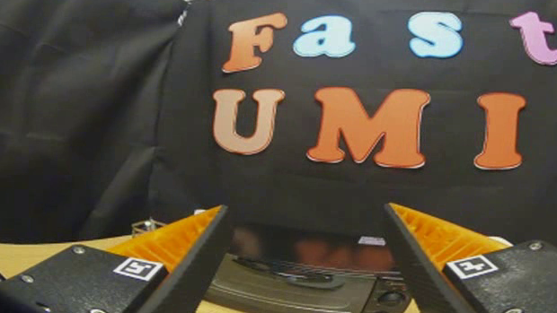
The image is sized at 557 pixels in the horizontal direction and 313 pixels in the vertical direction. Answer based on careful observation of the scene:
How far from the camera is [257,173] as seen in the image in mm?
921

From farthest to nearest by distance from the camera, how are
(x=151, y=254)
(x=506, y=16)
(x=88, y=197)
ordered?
(x=88, y=197)
(x=506, y=16)
(x=151, y=254)

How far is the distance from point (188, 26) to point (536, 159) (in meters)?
1.433

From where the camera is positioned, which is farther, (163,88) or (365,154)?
(163,88)

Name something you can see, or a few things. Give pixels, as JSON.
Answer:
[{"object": "toaster oven", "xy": [307, 283]}]

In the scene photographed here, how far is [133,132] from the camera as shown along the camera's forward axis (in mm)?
1105

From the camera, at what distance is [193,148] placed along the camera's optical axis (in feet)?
3.500

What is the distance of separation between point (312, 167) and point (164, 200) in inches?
25.28

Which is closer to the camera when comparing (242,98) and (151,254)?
(151,254)

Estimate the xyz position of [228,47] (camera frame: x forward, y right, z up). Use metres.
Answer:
(1.011, -0.198, 0.461)

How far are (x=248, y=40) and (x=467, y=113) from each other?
2.620 feet

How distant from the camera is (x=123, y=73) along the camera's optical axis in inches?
39.42

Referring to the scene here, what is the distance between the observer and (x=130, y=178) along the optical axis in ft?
3.581

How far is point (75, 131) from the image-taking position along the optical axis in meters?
0.881

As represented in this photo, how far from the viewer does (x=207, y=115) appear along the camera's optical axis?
1.056m

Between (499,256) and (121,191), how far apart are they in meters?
1.242

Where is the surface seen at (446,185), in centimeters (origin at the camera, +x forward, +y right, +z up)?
(68.9, 44.4, -11.0)

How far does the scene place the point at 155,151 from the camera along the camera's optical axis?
3.740ft
